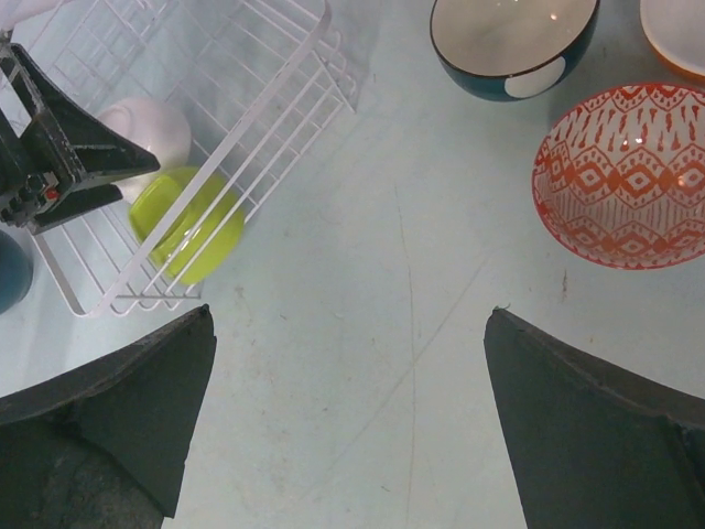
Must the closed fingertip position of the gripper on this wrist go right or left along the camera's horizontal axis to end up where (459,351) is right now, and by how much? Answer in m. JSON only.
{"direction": "right", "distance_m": 0.081}

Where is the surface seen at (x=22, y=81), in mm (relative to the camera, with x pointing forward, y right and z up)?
(313, -220, 122)

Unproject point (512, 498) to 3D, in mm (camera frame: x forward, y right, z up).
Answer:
(317, 108, -157)

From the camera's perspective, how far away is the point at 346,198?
1.385 feet

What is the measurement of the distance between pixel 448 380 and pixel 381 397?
0.06 m

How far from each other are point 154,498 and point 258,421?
1.050 feet

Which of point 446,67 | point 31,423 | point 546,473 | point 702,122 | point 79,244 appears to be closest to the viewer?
point 31,423

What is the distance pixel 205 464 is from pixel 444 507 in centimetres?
21.7

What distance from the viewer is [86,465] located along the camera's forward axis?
77mm

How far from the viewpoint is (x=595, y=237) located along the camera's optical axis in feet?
1.02

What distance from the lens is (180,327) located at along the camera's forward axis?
0.12 meters

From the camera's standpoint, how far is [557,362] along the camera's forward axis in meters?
0.10

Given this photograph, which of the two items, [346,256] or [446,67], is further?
[346,256]

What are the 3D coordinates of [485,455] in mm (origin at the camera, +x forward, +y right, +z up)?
(330, 93, -133)

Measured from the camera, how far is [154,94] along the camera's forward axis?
56.3cm

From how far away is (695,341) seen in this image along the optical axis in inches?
11.56

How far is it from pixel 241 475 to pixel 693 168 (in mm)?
408

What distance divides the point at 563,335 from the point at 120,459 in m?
0.30

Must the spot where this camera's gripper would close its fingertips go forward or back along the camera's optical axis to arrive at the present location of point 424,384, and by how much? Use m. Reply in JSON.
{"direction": "forward", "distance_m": 0.208}

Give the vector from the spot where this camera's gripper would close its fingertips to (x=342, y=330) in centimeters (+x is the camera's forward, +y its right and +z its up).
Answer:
(24.7, -0.7, -3.8)

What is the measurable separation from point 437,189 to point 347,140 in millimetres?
102

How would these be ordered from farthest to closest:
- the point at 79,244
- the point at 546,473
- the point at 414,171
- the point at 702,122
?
the point at 79,244
the point at 414,171
the point at 702,122
the point at 546,473

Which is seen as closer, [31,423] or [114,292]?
[31,423]

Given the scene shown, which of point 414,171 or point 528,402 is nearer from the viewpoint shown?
point 528,402

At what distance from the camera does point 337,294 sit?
1.329 ft

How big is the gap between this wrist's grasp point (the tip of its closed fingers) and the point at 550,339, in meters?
0.06

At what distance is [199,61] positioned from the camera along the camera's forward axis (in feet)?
1.78
